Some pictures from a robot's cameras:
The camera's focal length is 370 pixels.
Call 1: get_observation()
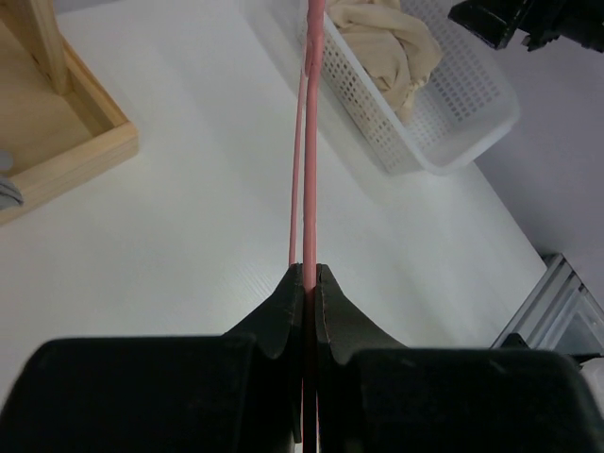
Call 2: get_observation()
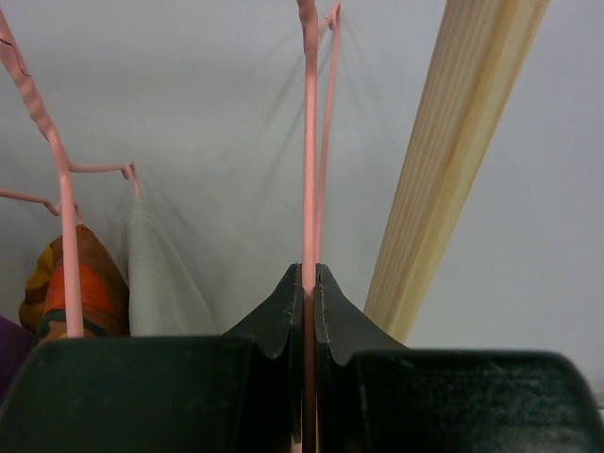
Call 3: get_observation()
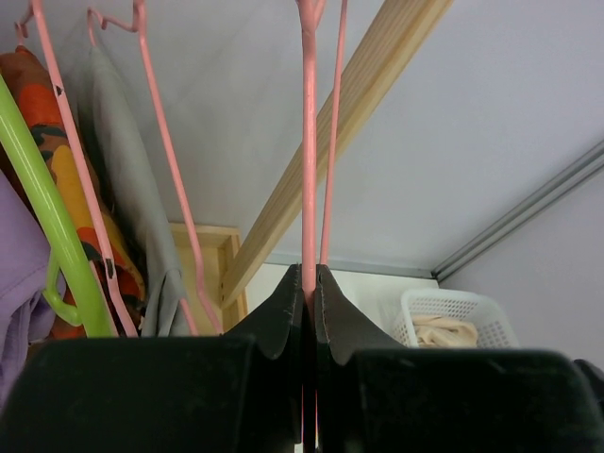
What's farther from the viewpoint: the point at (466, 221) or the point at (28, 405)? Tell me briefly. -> The farther one is the point at (466, 221).
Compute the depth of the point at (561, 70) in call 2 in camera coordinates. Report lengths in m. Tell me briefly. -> 0.303 m from the camera.
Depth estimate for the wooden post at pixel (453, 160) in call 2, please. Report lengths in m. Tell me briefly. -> About 0.166 m from the camera.
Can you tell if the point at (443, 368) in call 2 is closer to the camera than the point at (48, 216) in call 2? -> yep
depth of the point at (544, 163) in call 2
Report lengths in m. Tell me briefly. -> The camera is 0.356 m from the point at (544, 163) in call 2.
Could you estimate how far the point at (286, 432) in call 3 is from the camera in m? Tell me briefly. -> Roughly 0.070 m from the viewpoint.
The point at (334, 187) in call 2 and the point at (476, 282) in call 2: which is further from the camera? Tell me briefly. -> The point at (476, 282) in call 2 is further away.
